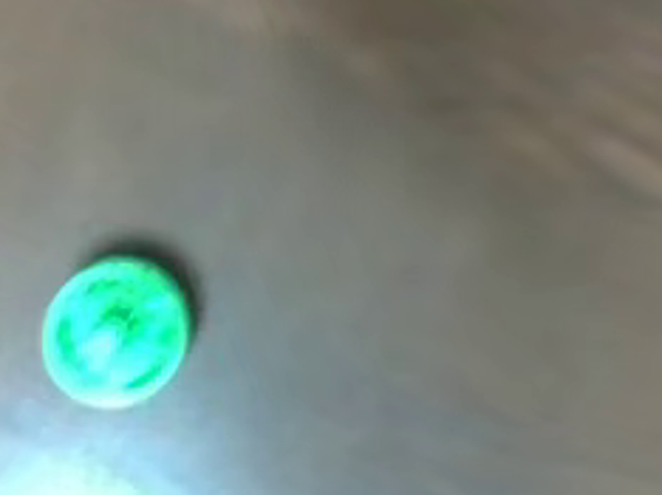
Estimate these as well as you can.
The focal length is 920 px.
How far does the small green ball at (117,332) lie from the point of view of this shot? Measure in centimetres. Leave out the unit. 33.8
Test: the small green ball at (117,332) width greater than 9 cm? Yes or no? No.
